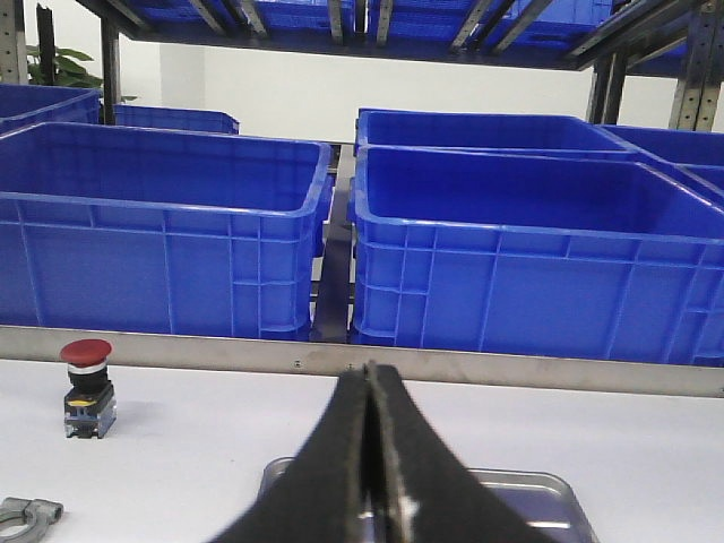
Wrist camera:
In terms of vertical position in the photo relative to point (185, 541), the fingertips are further up.
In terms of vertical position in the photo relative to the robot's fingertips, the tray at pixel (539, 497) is further down.
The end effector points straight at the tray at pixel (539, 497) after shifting 13.2 cm right and 24.7 cm down.
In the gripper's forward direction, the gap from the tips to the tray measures 23.8 cm.
